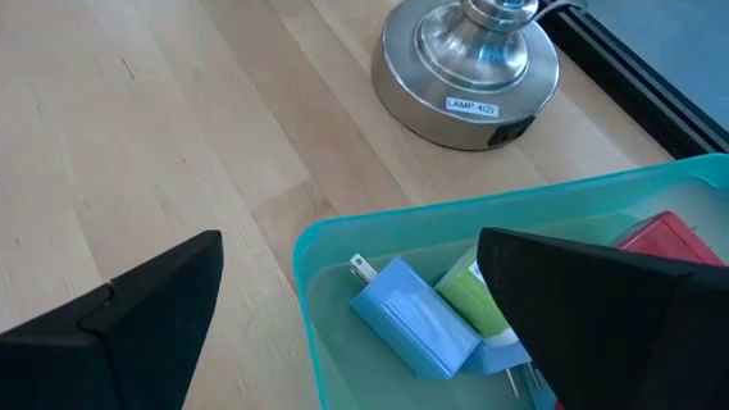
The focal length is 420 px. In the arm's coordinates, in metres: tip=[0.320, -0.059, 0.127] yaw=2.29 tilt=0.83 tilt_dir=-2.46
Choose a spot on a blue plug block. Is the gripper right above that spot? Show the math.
Blue plug block: pixel (400, 306)
Where the gripper would land: (324, 324)
Gap right in the image: about 0.034 m
Gap up in the image: about 0.002 m
Image right, in the arm's axes = (cos(yaw), sin(yaw)) = (cos(2.29), sin(2.29)) = (-0.659, 0.752)
Image up, in the arm's axes = (-sin(yaw), cos(yaw)) = (-0.752, -0.659)
Move = gap right * image right + gap up * image up = 0.034 * (-0.659, 0.752) + 0.002 * (-0.752, -0.659) = (-0.024, 0.024) m
Goal = tip + move = (0.320, -0.059) + (-0.024, 0.024) = (0.296, -0.035) m
Length of the move = sqrt((-0.024)^2 + 0.024^2) = 0.034 m
Lined up (within 0.02 m)? 0.034 >= 0.02, so no
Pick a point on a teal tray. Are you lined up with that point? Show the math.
Teal tray: pixel (584, 210)
Where the gripper would land: (324, 324)
Gap right in the image: about 0.166 m
Gap up in the image: about 0.070 m
Image right, in the arm's axes = (cos(yaw), sin(yaw)) = (cos(2.29), sin(2.29)) = (-0.659, 0.752)
Image up, in the arm's axes = (-sin(yaw), cos(yaw)) = (-0.752, -0.659)
Move = gap right * image right + gap up * image up = 0.166 * (-0.659, 0.752) + 0.070 * (-0.752, -0.659) = (-0.162, 0.079) m
Goal = tip + move = (0.320, -0.059) + (-0.162, 0.079) = (0.158, 0.020) m
Length of the move = sqrt((-0.162)^2 + 0.079^2) = 0.180 m
Lined up (within 0.02 m)? 0.180 >= 0.02, so no
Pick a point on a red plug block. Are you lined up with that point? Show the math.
Red plug block: pixel (661, 237)
Where the gripper would land: (324, 324)
Gap right in the image: about 0.173 m
Gap up in the image: about 0.038 m
Image right, in the arm's axes = (cos(yaw), sin(yaw)) = (cos(2.29), sin(2.29)) = (-0.659, 0.752)
Image up, in the arm's axes = (-sin(yaw), cos(yaw)) = (-0.752, -0.659)
Move = gap right * image right + gap up * image up = 0.173 * (-0.659, 0.752) + 0.038 * (-0.752, -0.659) = (-0.143, 0.105) m
Goal = tip + move = (0.320, -0.059) + (-0.143, 0.105) = (0.177, 0.046) m
Length of the move = sqrt((-0.143)^2 + 0.105^2) = 0.177 m
Lined up (within 0.02 m)? 0.177 >= 0.02, so no
